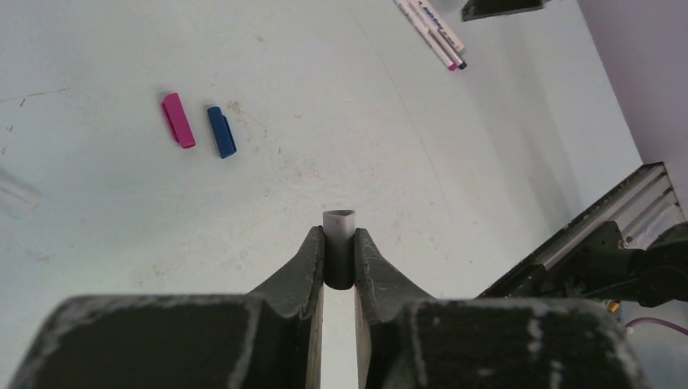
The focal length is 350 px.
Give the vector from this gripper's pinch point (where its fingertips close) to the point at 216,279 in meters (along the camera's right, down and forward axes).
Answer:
(-0.098, 0.047, 0.117)

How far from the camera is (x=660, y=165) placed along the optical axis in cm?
60.2

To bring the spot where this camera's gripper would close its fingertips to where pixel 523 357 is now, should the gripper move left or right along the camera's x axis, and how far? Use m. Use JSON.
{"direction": "right", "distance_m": 0.018}

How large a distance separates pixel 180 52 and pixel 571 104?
1.723 ft

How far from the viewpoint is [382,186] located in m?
0.346

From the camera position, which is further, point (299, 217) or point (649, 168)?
point (649, 168)

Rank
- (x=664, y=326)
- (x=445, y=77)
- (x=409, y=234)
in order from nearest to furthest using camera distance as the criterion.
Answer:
(x=409, y=234) → (x=445, y=77) → (x=664, y=326)

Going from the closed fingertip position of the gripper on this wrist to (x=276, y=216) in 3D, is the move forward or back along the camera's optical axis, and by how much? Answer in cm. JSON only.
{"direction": "forward", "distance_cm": 14.5}

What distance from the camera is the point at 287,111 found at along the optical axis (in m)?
0.314

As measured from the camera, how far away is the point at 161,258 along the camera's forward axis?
0.830 feet

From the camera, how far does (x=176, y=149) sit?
0.269 m

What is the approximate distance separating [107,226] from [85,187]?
31 mm

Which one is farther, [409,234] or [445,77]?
[445,77]

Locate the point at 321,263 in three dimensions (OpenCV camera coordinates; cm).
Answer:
(-0.8, 2.1, 10.7)

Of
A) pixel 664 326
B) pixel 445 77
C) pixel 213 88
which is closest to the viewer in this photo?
pixel 213 88

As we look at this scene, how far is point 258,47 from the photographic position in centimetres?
31.2

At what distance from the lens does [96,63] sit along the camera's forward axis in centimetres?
25.4

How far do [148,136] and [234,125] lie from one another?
0.066 m

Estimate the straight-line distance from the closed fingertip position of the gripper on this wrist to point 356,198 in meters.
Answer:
0.183

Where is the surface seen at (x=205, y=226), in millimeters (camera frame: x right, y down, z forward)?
(-109, 24, 269)

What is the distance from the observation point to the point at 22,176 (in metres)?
0.226

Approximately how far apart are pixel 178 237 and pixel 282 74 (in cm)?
16.7

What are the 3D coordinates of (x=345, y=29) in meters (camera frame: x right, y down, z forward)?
(-0.001, -0.170, 0.356)

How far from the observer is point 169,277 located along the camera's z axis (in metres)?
0.253

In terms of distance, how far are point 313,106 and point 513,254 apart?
0.288 metres

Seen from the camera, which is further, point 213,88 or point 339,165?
point 339,165

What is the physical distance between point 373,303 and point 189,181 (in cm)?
23.6
